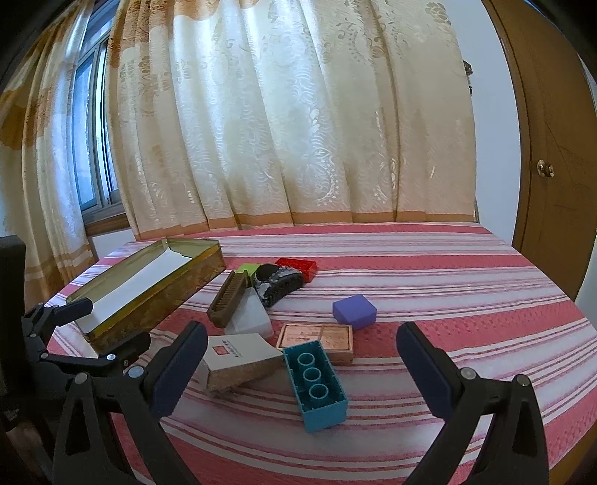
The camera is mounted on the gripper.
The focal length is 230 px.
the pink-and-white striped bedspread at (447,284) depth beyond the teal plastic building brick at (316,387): 15 cm.
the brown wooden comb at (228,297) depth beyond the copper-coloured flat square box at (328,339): 4 cm.
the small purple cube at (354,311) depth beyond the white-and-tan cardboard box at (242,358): 8 cm.
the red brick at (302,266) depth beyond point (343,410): 21 cm.
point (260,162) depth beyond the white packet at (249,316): 27 cm.
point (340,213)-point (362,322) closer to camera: Point (362,322).
